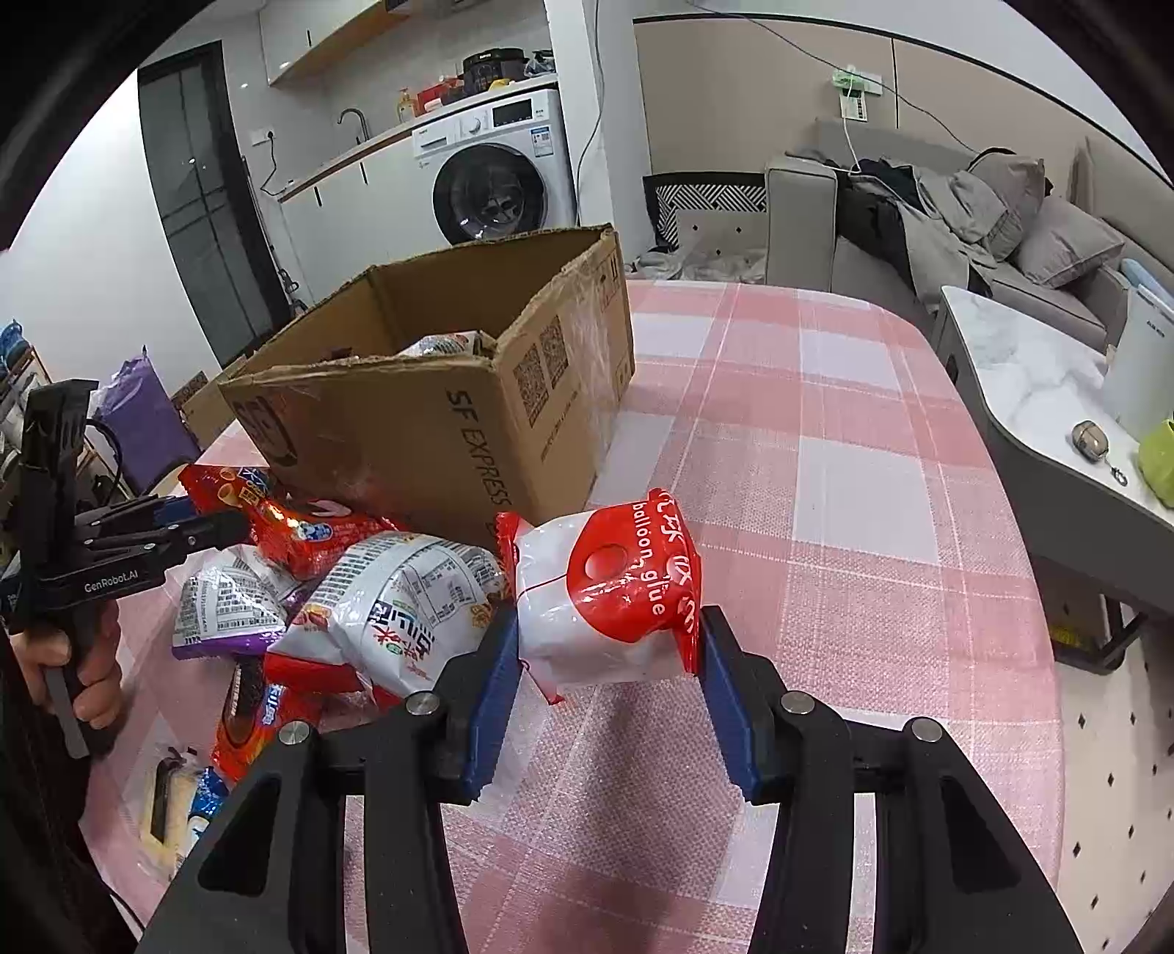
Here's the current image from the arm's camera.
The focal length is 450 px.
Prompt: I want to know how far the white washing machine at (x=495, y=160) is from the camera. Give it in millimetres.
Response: 1169

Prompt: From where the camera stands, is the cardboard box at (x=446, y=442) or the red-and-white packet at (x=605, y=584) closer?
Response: red-and-white packet

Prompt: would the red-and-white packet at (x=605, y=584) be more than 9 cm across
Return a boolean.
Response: false

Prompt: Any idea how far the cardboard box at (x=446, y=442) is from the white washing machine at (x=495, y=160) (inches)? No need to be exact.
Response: 63

